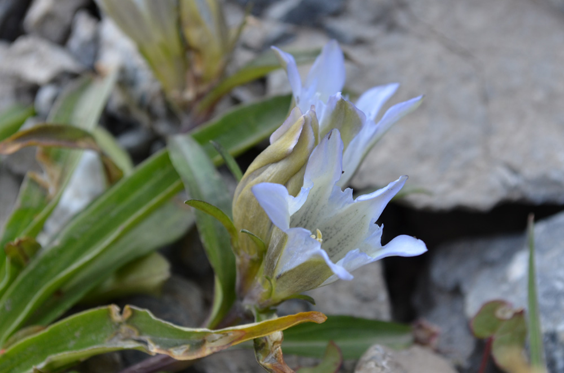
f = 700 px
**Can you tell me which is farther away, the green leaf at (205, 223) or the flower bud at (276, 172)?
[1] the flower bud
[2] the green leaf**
[2]

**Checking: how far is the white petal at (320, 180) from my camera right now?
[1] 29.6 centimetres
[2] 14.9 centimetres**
[2]

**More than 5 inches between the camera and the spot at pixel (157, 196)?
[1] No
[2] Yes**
[2]

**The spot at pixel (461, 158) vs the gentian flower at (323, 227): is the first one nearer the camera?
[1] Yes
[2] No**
[2]

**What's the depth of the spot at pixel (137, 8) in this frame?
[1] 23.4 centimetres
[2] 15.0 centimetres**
[1]

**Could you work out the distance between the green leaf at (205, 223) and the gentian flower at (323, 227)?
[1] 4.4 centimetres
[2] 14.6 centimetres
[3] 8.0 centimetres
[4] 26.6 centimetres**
[1]

